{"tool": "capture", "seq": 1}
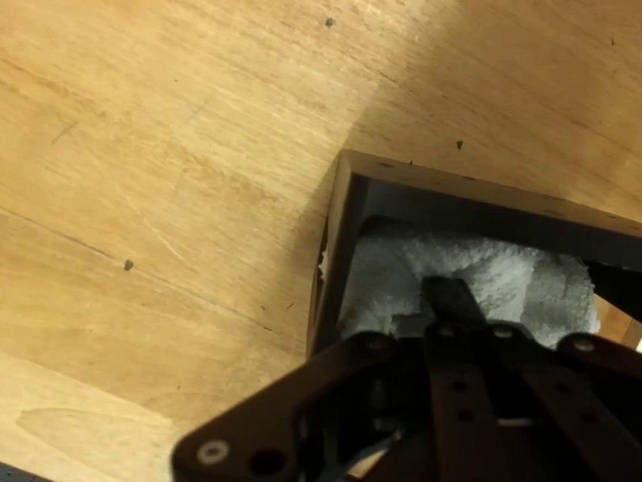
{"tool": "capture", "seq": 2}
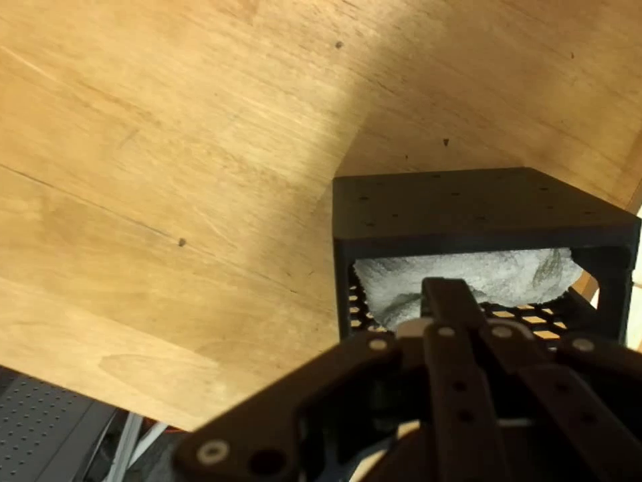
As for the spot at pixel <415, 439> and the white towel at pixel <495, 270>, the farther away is the white towel at pixel <495, 270>.
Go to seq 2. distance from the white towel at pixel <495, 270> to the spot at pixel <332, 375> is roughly 167 mm
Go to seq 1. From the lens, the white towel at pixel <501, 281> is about 174 mm away.
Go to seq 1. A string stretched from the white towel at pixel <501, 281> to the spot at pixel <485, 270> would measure 8 mm.
